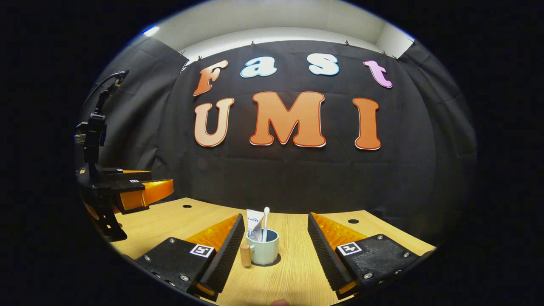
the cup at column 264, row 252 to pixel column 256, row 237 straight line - 2in.
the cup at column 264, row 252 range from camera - 10in.
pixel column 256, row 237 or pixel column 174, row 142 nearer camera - Pixel column 256, row 237.
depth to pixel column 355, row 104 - 23in.
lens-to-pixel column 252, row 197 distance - 27in.
